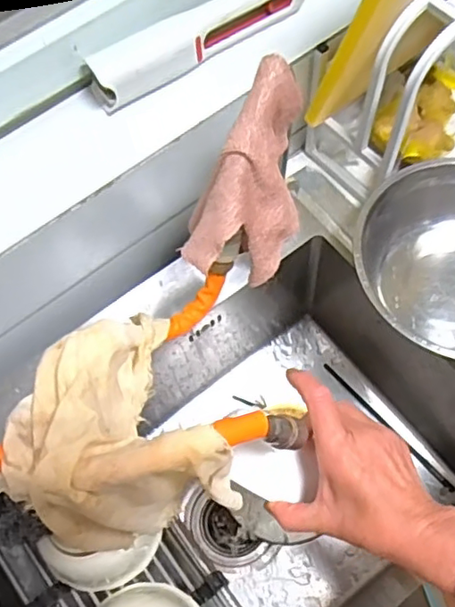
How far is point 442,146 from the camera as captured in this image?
2.234ft

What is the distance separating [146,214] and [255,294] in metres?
0.21

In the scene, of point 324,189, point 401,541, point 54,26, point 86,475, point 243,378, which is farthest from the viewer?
point 243,378

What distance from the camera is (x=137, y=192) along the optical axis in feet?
2.89

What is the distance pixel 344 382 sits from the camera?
2.620 ft

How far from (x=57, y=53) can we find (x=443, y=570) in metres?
0.53

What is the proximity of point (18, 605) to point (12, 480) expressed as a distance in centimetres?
35.3

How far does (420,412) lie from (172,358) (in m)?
0.36

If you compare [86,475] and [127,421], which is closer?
[86,475]

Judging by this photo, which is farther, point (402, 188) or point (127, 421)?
point (402, 188)

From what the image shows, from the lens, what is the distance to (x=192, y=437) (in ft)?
1.08

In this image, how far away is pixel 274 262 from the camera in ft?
1.53

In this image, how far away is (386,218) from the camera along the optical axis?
0.61 meters

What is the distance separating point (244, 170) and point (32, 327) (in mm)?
349

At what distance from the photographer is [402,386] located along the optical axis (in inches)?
31.68

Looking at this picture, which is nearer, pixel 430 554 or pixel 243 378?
pixel 430 554

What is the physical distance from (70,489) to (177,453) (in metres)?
0.07

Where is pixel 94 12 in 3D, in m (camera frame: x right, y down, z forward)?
(-0.120, -0.263, 0.568)

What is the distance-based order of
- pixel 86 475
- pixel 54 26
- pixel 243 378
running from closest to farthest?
pixel 86 475, pixel 54 26, pixel 243 378

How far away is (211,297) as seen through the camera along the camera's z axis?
468mm

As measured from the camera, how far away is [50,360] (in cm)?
39.8

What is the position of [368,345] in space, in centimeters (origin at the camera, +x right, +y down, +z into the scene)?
(19.8, 6.0, 81.5)

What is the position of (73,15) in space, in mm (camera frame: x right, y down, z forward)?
(-138, -258, 566)
